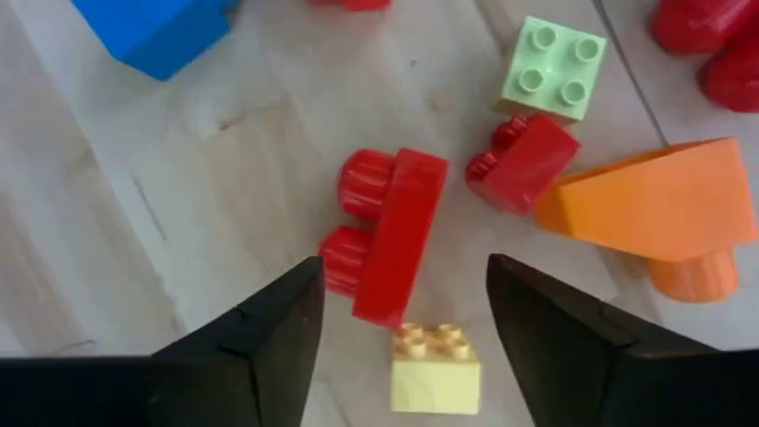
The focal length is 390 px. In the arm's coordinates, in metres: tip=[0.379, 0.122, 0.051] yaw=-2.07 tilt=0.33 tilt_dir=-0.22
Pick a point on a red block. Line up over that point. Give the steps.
Red block: pixel (386, 239)
Going straight down, the gripper lands at: (416, 260)
Offset right in the picture ≈ -0.011 m
Offset up in the picture ≈ 0.008 m
Picture right, in the arm's axes = (cos(yaw), sin(yaw)) = (cos(-2.07), sin(-2.07)) = (-0.479, -0.878)
Picture up, in the arm's axes = (-sin(yaw), cos(yaw)) = (0.878, -0.479)
Move = offset right × picture right + offset up × picture up = -0.011 × (-0.479, -0.878) + 0.008 × (0.878, -0.479) = (0.012, 0.006) m
New position = tip + move = (0.379, 0.122) + (0.012, 0.006) = (0.391, 0.128) m
Length of the move = √(0.012² + 0.006²) = 0.013 m
Lined up before moving (within 0.02 m)? 0.013 < 0.02, so yes
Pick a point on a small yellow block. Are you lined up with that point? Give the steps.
Small yellow block: pixel (437, 368)
Going straight down, the gripper lands at: (416, 260)
Offset right in the picture ≈ 0.008 m
Offset up in the picture ≈ -0.039 m
Picture right, in the arm's axes = (cos(yaw), sin(yaw)) = (cos(-2.07), sin(-2.07)) = (-0.479, -0.878)
Picture up, in the arm's axes = (-sin(yaw), cos(yaw)) = (0.878, -0.479)
Move = offset right × picture right + offset up × picture up = 0.008 × (-0.479, -0.878) + (-0.039) × (0.878, -0.479) = (-0.038, 0.012) m
New position = tip + move = (0.379, 0.122) + (-0.038, 0.012) = (0.341, 0.134) m
Length of the move = √((-0.038)² + 0.012²) = 0.040 m
Lined up (within 0.02 m)? 0.040 ≥ 0.02, so no
